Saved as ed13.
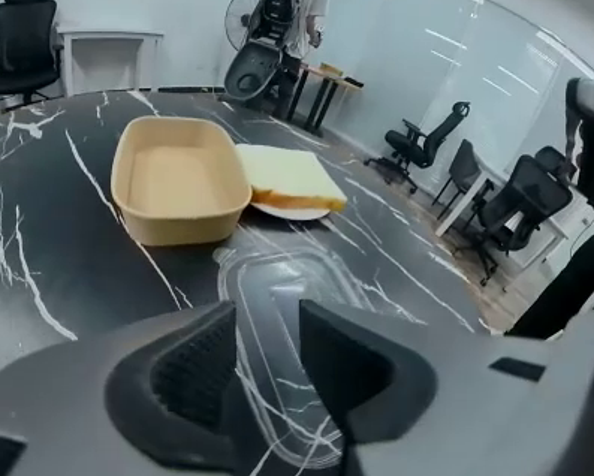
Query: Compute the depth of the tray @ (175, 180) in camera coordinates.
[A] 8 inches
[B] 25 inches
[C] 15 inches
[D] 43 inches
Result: [A] 8 inches
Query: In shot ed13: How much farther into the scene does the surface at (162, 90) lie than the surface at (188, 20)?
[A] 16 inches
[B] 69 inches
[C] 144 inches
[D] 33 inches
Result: [A] 16 inches
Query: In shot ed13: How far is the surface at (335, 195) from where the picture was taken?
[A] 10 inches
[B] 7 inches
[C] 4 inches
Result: [A] 10 inches
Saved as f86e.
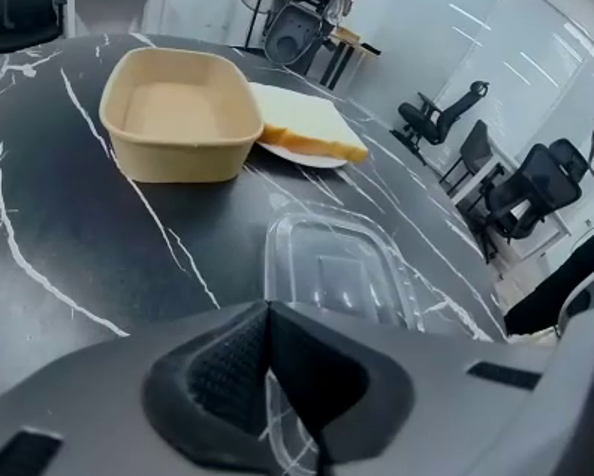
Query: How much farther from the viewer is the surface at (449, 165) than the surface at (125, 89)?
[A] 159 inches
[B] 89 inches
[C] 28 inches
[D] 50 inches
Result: [B] 89 inches
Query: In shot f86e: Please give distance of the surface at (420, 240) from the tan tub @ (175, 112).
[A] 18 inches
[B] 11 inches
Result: [B] 11 inches
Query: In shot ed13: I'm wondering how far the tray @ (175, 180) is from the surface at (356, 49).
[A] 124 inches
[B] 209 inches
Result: [A] 124 inches
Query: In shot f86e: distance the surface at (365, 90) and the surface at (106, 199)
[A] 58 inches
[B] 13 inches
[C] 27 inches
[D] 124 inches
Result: [D] 124 inches
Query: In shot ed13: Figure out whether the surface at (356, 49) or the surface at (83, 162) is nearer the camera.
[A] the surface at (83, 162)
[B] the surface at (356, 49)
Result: [A] the surface at (83, 162)
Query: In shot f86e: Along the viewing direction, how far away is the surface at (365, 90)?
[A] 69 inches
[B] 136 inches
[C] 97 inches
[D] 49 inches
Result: [C] 97 inches
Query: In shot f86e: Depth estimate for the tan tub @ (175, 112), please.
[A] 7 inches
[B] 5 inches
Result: [A] 7 inches
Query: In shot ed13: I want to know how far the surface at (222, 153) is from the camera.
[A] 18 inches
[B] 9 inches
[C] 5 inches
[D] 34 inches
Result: [B] 9 inches
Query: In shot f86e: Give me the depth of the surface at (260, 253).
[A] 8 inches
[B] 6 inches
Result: [B] 6 inches
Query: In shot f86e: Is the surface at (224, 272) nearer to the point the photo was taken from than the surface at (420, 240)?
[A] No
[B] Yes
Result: [B] Yes
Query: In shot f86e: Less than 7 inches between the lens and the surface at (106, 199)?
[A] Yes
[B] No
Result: [A] Yes
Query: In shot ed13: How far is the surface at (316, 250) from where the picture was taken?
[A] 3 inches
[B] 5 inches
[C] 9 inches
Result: [C] 9 inches
